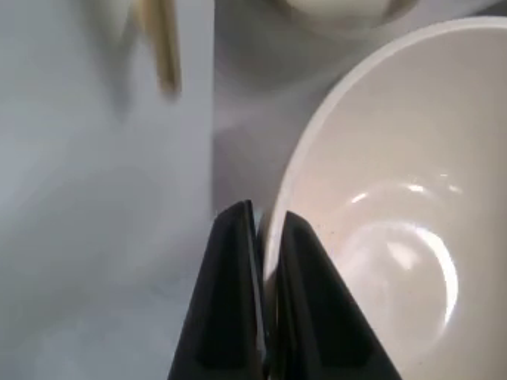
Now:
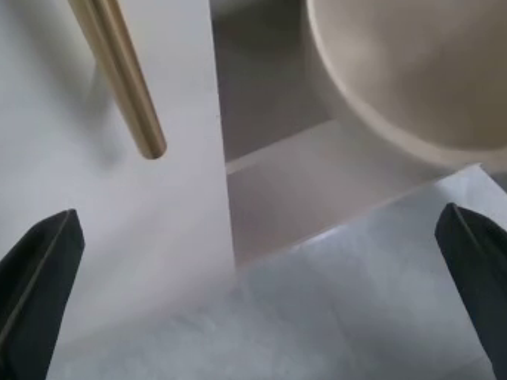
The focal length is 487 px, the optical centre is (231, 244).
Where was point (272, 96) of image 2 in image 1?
[246, 66]
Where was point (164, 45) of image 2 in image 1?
[179, 8]
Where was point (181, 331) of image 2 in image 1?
[160, 302]
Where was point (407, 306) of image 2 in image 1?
hidden
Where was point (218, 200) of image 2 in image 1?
[204, 158]
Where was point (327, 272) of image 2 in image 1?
hidden
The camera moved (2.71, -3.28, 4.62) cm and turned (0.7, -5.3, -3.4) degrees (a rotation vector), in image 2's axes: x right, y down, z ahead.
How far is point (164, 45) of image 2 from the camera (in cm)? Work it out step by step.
Match in image 1: (179, 8)
Lens distortion: small
Corrected for the turn = (179, 8) rotated by (-0.7, 5.3, 3.4) degrees = (238, 15)
Shift in x = 238 - 164 = 74 px
Pixels from centre = 238 - 231 = 7 px
Depth = (focal length * move right - pixels from centre * move ahead) / shift = (487 * 2.71 - 7 * 4.62) / 74 = (1319.77 - 32.34) / 74 = 1287.43 / 74 = 17.4 cm
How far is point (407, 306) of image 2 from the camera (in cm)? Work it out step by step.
Match in image 1: hidden, so can't triangulate
Estimated depth ≈ 68.1 cm
